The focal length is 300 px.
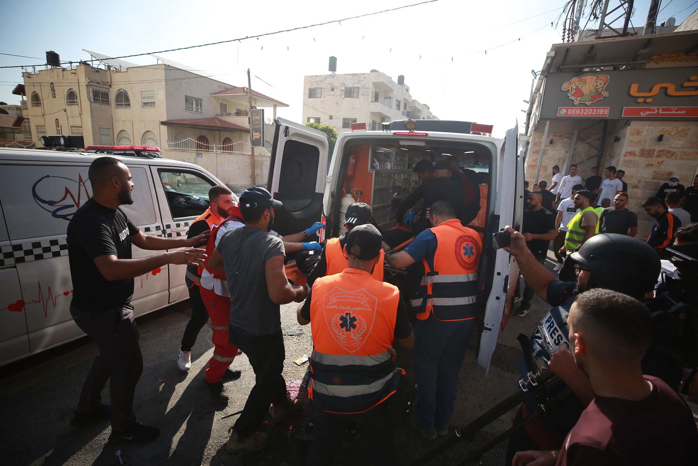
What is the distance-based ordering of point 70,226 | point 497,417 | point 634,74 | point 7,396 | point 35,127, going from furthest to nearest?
point 35,127, point 634,74, point 7,396, point 70,226, point 497,417

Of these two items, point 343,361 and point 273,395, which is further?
point 273,395

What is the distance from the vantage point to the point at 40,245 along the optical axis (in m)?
2.56

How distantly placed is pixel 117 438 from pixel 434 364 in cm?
229

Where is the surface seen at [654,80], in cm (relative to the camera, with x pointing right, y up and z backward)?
(866, 431, -865)

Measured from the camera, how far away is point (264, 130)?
2239 cm

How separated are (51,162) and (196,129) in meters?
24.3

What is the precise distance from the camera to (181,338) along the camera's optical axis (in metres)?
3.35

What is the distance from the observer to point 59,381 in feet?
8.61

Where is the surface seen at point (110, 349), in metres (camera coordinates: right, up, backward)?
(-1.55, -0.75, -1.98)

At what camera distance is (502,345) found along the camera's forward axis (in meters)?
3.58

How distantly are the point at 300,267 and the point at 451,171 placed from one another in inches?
95.9

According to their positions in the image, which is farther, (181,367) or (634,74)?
(634,74)

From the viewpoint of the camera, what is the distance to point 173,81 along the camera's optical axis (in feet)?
73.2

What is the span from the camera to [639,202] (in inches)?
339

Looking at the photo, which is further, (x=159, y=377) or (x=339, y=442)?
(x=159, y=377)

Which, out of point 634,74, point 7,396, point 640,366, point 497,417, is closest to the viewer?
point 640,366

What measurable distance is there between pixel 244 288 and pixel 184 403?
4.33ft

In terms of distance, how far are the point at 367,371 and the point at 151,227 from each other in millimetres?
3007

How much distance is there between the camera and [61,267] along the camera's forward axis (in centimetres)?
270

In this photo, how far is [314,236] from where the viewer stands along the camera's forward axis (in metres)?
3.65

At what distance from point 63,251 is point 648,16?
1430cm

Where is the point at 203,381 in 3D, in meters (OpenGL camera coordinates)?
(-1.31, -1.33, -2.74)
